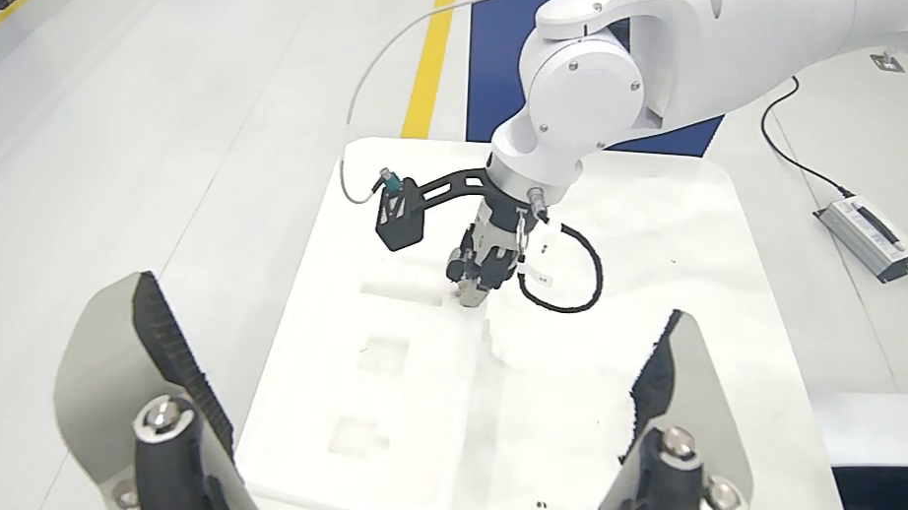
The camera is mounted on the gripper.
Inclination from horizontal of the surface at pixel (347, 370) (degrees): 2
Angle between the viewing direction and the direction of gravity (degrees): 40
